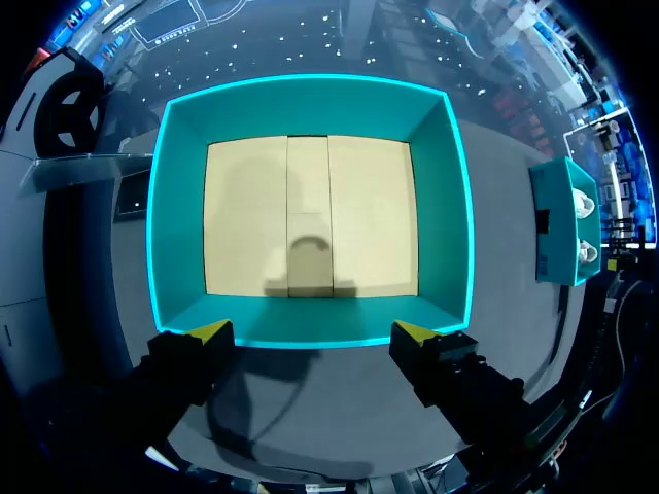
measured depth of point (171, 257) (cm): 23.3
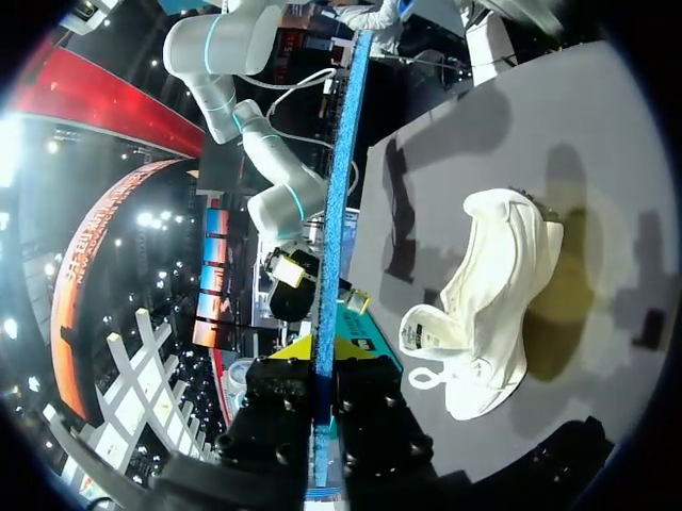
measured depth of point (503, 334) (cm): 15.9
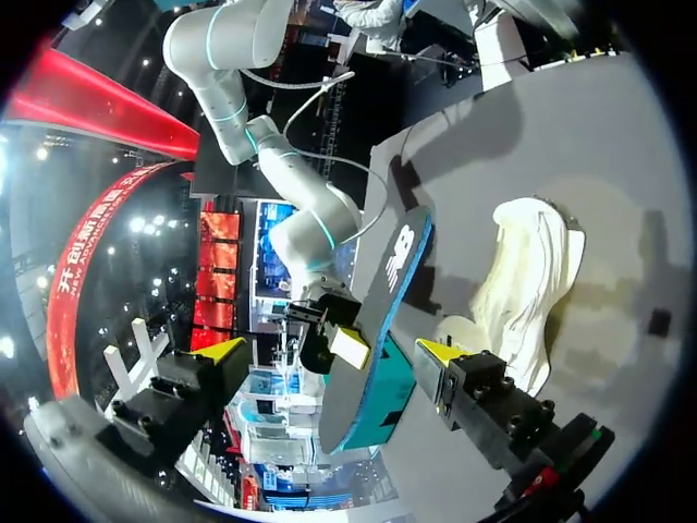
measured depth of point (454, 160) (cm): 40.0
